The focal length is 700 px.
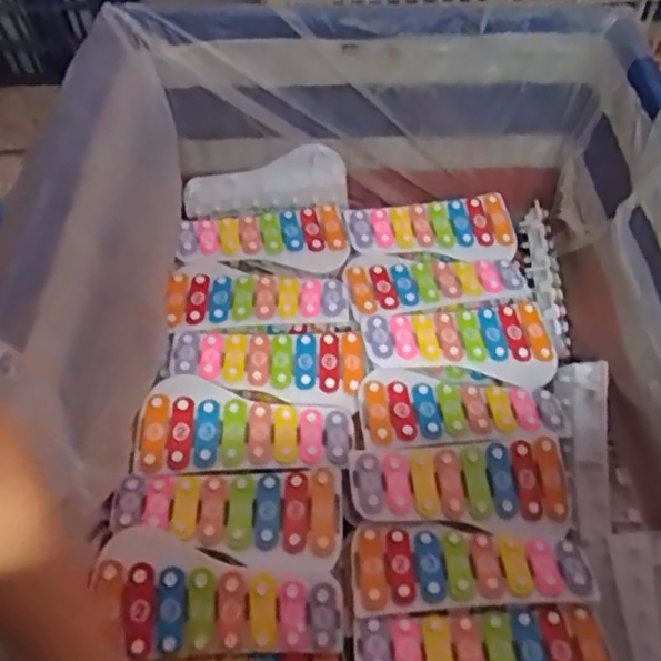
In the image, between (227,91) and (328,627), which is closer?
(328,627)

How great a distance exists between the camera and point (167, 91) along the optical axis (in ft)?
2.836

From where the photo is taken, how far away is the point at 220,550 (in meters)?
0.705

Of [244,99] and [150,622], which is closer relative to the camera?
[150,622]

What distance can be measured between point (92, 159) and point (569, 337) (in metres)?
0.625

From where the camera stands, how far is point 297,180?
0.984m

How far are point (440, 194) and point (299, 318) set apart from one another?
0.991 ft

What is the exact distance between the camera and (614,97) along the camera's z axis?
80.7 centimetres

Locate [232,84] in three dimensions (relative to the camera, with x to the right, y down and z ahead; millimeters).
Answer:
(-121, -305, 869)

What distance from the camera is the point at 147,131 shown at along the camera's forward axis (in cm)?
76.3

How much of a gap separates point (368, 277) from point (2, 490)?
62.1cm

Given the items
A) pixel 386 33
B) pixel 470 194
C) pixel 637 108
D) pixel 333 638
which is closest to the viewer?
pixel 333 638

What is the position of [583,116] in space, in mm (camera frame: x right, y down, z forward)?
(324, -275, 868)

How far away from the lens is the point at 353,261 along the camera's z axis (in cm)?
95.7

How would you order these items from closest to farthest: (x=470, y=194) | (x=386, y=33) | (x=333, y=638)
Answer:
1. (x=333, y=638)
2. (x=386, y=33)
3. (x=470, y=194)

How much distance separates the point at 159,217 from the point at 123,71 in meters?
0.165

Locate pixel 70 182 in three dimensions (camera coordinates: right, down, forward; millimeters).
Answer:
(-240, -137, 664)

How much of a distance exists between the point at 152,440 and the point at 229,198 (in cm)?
39.0

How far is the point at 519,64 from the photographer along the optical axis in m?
0.825

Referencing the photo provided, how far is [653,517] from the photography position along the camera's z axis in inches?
28.86

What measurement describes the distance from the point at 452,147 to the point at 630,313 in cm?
35.7

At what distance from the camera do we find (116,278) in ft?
2.272

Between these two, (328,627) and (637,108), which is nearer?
(328,627)
